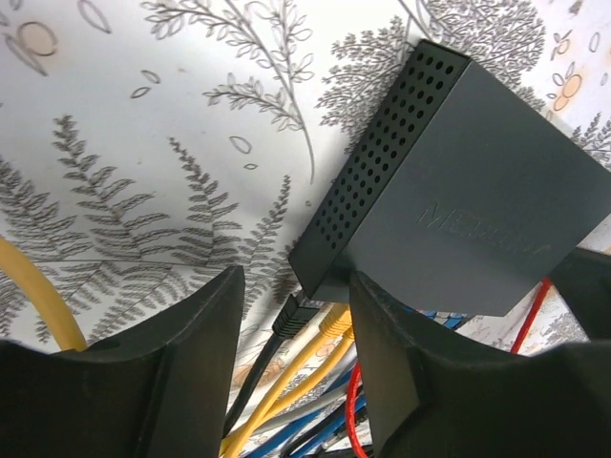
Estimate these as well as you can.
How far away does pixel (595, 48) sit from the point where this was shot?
~158 millimetres
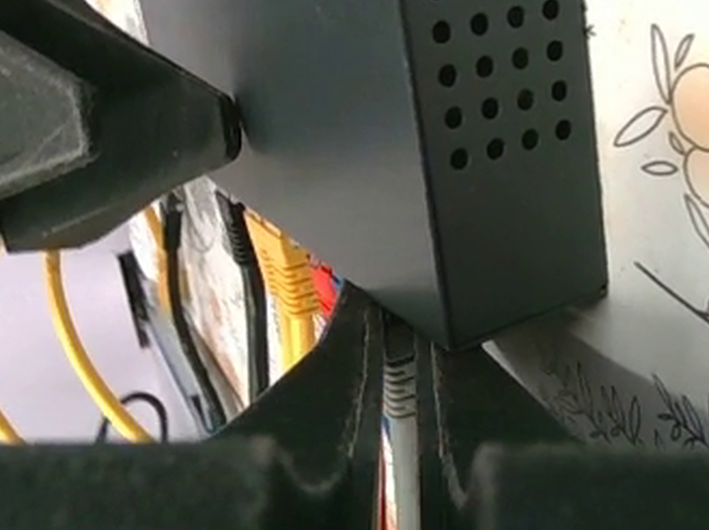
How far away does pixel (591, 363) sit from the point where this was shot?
~122 millimetres
